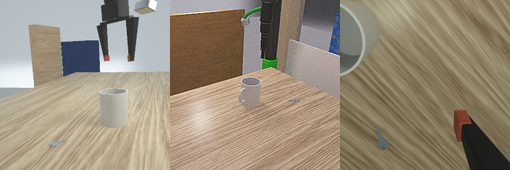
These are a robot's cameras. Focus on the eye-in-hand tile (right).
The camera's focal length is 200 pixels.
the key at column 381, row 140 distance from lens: 36.1 centimeters.
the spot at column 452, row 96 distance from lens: 34.0 centimeters.
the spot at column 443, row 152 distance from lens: 38.3 centimeters.
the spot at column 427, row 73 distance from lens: 32.1 centimeters.
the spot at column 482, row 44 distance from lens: 30.9 centimeters.
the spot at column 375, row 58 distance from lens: 30.8 centimeters.
